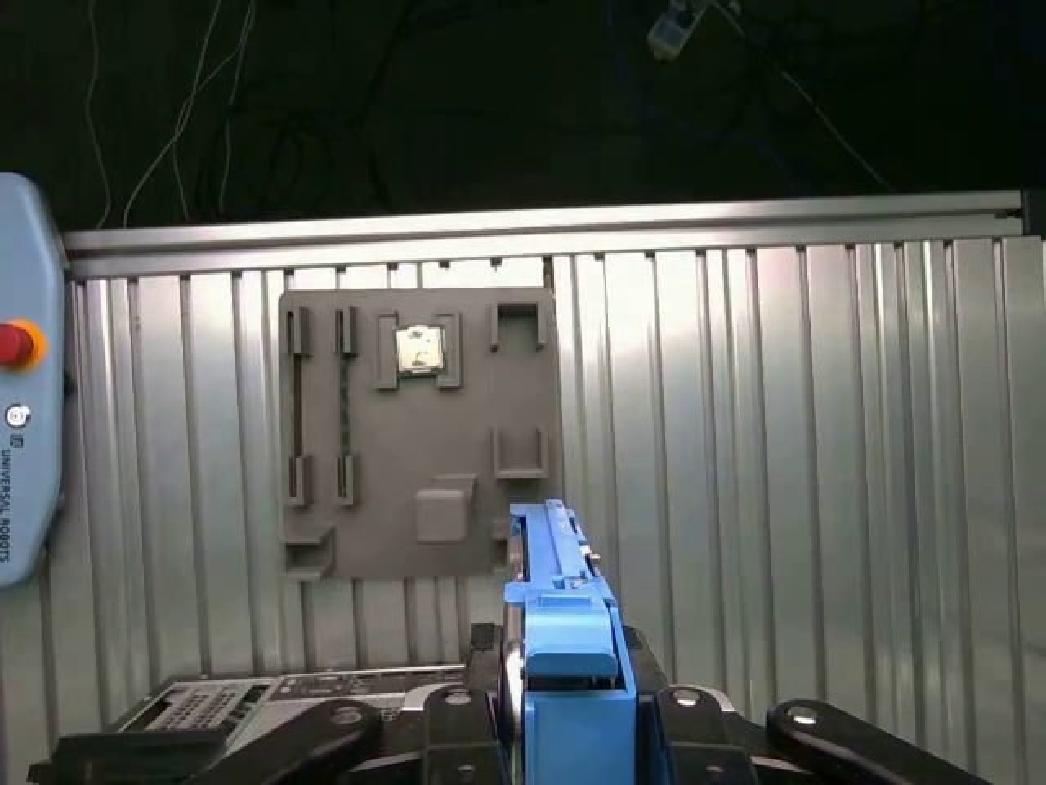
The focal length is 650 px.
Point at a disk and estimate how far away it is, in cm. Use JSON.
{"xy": [551, 548], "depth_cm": 19.3}
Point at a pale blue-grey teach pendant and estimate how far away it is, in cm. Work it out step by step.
Location: (25, 491)
Opposite edges: (33, 183), (33, 571)
Span in pixels = 571 − 183 = 388 px
Physical span ≈ 27.8 cm
Depth = focal length × physical span ÷ span in pixels = 650 × 27.8 ÷ 388 = 46.6 cm
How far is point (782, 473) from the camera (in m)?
0.505
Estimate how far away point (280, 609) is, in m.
0.497
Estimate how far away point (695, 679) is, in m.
0.503
